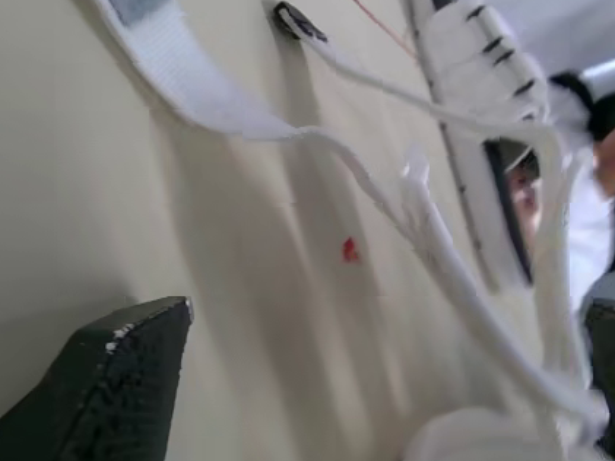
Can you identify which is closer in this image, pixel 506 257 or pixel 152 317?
pixel 152 317

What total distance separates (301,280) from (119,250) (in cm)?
6.2

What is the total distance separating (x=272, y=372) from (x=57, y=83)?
0.240ft

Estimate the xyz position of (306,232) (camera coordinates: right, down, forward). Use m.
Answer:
(0.000, 0.001, 0.166)

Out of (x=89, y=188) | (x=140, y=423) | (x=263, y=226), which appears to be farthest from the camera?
(x=263, y=226)

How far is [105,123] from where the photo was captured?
0.364 feet

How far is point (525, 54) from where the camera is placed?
0.413 meters

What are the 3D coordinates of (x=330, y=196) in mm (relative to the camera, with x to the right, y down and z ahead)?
(8, -11, 190)

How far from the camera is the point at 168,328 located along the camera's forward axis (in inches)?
3.49

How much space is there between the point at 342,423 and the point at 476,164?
11.66 inches

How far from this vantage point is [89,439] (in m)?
0.062

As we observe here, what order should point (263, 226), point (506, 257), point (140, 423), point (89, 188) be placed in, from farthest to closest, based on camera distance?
point (506, 257), point (263, 226), point (89, 188), point (140, 423)

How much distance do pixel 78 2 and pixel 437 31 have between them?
0.358 meters

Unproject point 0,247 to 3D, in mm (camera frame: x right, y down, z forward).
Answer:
(-44, 3, 85)

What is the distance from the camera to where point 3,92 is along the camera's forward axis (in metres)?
0.094

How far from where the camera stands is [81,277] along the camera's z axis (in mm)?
94

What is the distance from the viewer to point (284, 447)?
0.408 feet

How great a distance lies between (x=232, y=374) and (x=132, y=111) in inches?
2.23

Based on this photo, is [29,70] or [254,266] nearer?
[29,70]

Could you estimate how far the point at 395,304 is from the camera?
212 millimetres

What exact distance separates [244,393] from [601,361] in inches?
2.72

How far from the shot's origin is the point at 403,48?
0.391m

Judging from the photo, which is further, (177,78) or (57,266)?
(177,78)
